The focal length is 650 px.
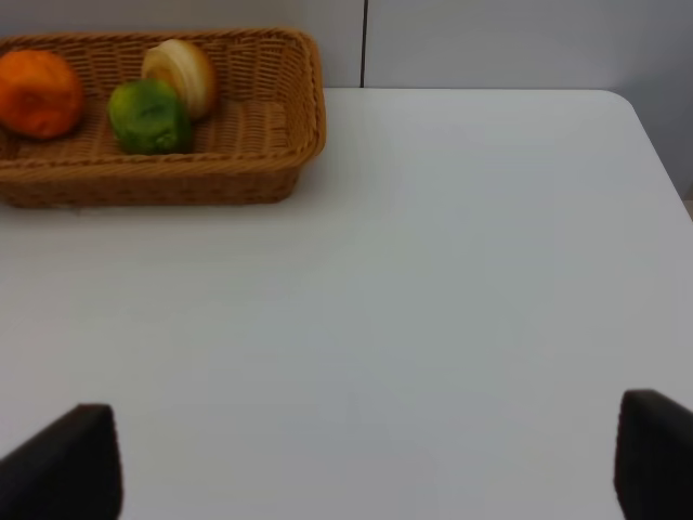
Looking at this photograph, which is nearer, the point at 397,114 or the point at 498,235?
the point at 498,235

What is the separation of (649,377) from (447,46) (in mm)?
367

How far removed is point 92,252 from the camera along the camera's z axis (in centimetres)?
51.4

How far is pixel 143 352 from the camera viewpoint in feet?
1.475

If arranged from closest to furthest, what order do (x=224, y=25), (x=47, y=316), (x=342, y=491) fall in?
(x=342, y=491) < (x=47, y=316) < (x=224, y=25)

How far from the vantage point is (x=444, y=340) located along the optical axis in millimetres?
462

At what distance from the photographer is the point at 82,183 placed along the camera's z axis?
1.648ft

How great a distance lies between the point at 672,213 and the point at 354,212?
27.0cm

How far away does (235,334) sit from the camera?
0.462m

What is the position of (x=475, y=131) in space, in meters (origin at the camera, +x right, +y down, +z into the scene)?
(0.127, -0.129, 0.636)

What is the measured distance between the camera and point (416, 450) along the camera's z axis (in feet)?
1.323

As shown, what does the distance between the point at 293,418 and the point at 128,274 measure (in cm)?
18.0

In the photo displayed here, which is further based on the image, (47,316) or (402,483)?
(47,316)

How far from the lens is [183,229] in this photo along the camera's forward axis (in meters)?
0.534

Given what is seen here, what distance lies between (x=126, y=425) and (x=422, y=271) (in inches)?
9.42

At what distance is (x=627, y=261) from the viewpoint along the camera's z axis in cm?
51.9

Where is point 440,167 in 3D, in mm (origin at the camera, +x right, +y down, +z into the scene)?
(87, -89, 596)

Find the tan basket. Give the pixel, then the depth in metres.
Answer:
(293,120), 0.595 metres
